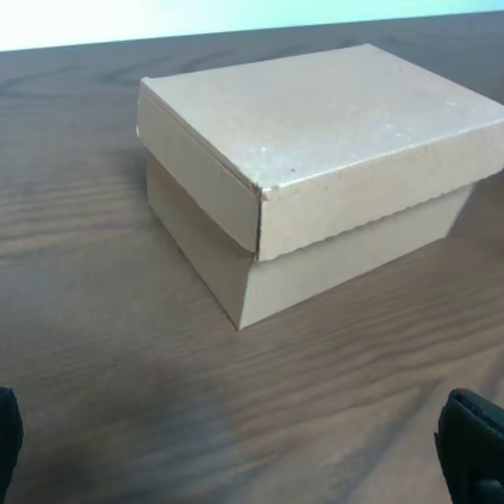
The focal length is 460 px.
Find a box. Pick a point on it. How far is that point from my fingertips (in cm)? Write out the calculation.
Where the fingertips would meet: pixel (221, 413), depth ≈ 9.5 cm
Box: pixel (324, 151), depth ≈ 22.5 cm
Forward = object depth − fingertip depth = 22.5 − 9.5 = 13.0 cm
Right of the fingertips ≈ 5.0 cm
Down from the fingertips ≈ -8.4 cm
Distance = √(forward² + right² + down²) = √(13.0² + 5.0² + (-8.4)²) = 16.3 cm
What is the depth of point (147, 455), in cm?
21.8
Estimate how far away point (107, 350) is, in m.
0.257
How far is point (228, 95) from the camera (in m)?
0.265
